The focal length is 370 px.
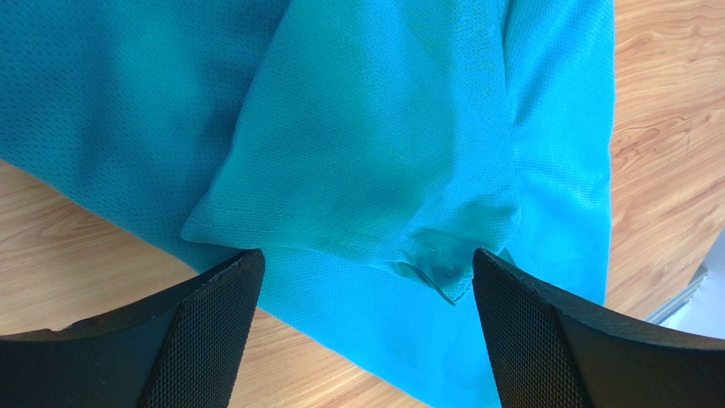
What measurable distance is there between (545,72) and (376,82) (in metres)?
0.099

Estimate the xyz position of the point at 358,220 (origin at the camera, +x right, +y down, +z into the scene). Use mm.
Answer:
(-4, 5, 155)

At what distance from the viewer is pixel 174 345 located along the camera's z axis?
0.268 ft

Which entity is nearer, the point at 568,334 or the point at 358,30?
the point at 568,334

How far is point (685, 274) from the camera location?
581 millimetres

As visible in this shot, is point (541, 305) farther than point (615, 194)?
No

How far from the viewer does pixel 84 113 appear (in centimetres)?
10.1

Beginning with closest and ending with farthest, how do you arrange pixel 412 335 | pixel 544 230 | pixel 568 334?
pixel 568 334 < pixel 412 335 < pixel 544 230

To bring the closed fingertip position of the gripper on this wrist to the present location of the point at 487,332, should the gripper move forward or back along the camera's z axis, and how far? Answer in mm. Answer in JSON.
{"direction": "back", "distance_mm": 21}

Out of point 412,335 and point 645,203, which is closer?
point 412,335

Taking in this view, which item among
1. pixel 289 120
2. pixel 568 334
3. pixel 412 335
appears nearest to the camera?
pixel 568 334

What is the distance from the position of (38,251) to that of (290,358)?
0.124 metres

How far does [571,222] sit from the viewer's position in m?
0.255

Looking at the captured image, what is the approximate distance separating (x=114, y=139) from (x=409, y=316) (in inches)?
6.75

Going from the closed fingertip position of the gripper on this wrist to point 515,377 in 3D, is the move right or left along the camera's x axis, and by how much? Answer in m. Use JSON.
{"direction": "right", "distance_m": 0.043}

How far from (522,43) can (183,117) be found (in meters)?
0.145

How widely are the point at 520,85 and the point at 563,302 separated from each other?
0.125 m

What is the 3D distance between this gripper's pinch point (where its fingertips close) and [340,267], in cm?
3.1

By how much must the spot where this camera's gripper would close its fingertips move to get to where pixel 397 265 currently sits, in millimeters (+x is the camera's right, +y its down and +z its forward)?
(15, 10, 33)

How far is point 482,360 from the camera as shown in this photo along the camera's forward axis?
28.5 cm

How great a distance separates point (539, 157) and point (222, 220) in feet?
0.560

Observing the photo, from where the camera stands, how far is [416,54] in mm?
140

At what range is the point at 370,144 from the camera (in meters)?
0.144

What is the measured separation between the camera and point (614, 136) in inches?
10.02

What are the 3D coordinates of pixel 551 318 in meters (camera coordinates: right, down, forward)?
(0.042, 0.025, 0.084)

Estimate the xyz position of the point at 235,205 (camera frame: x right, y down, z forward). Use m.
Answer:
(-0.046, -0.001, 0.127)

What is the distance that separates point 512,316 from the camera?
10.6 cm
